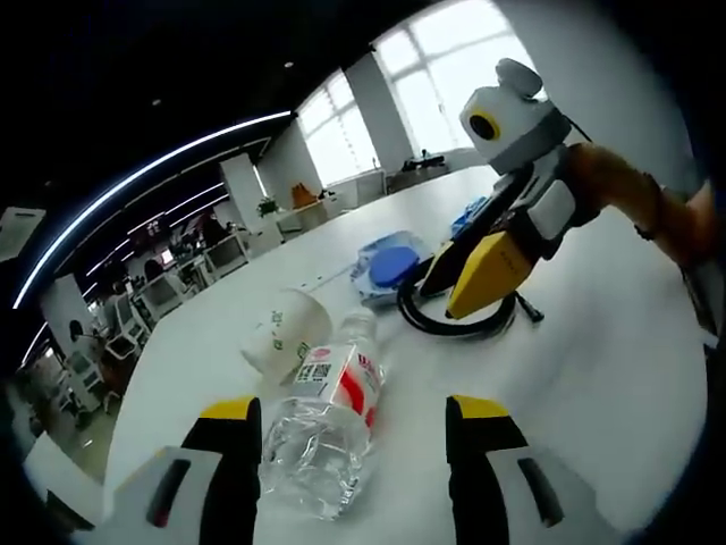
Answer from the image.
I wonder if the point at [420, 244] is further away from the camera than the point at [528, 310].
Yes.
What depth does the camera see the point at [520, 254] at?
Roughly 4.0 inches.
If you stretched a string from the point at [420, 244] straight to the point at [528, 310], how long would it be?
Roughly 8.6 inches.
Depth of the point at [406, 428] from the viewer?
Roughly 5.8 inches.
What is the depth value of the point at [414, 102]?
Roughly 79.2 inches.
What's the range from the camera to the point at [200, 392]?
Roughly 10.0 inches.
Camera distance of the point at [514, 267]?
Roughly 4.1 inches.
